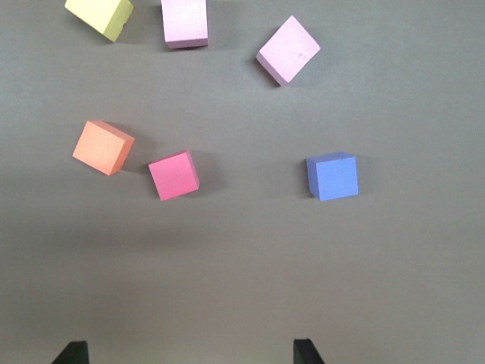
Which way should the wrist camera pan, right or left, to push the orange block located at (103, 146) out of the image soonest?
right

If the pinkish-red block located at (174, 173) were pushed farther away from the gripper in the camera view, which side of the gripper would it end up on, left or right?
left

